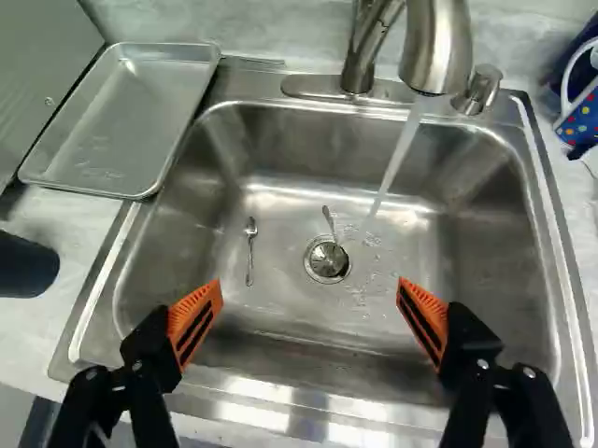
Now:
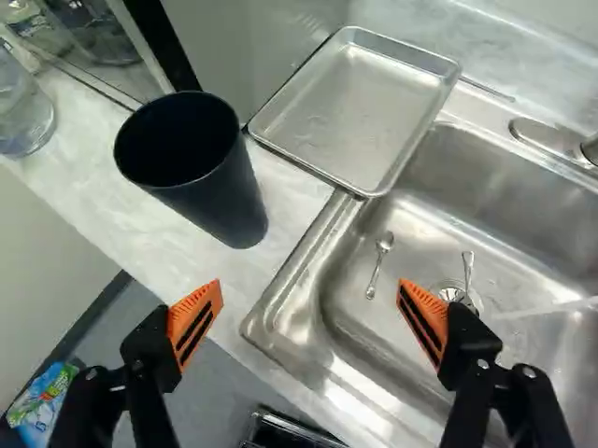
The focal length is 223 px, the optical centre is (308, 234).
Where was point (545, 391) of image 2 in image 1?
on the gripper
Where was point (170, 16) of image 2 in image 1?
out of view
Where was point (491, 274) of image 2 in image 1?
[350, 219]
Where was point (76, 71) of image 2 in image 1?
out of view
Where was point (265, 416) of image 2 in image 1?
hidden
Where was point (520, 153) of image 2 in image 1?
[293, 106]
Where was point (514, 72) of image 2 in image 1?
[267, 36]
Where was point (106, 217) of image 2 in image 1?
out of view
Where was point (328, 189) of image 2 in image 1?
[116, 204]
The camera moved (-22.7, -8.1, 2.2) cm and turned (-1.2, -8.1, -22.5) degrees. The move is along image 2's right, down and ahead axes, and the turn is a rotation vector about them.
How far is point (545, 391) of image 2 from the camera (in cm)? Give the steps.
Match in image 1: it moves with the camera, so can't triangulate
Depth by eye ≈ 8.9 cm
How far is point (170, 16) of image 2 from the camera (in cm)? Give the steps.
Match in image 1: out of view, so can't triangulate
Depth by eye ≈ 18.3 cm
